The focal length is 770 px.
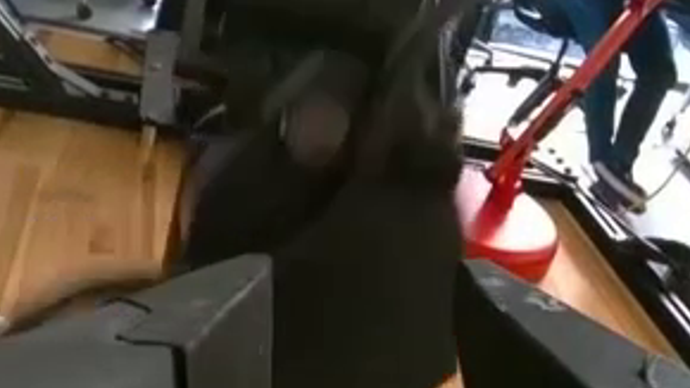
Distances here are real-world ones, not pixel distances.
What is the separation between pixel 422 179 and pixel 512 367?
8.4 cm

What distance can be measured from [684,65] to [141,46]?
3.32 m

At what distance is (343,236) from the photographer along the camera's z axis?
6.30 inches

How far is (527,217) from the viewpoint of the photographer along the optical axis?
681 millimetres

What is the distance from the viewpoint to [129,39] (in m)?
0.79

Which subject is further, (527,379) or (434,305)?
(434,305)

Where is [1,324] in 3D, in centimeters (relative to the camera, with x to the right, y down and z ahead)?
(-18.8, 7.1, 41.2)

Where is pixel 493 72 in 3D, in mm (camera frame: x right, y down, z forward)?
(652, -540, 3432)

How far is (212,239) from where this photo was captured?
0.15 m

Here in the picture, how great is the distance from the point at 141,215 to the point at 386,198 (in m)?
0.43

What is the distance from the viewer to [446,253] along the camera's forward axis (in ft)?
0.55

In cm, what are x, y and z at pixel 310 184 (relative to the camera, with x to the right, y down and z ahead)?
(-0.7, -0.2, 16.0)

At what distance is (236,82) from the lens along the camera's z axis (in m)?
0.20

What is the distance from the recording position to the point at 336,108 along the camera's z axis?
16.3cm

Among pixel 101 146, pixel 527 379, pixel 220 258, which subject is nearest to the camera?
pixel 527 379

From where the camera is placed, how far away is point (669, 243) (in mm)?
699

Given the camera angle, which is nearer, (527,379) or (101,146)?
(527,379)

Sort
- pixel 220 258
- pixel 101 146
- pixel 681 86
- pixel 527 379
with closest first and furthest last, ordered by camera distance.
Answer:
pixel 527 379 → pixel 220 258 → pixel 101 146 → pixel 681 86

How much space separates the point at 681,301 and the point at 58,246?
502mm

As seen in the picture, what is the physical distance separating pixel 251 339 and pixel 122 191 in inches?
20.36

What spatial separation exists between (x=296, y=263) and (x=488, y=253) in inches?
18.89

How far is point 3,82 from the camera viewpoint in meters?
0.63

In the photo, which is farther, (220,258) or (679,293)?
(679,293)
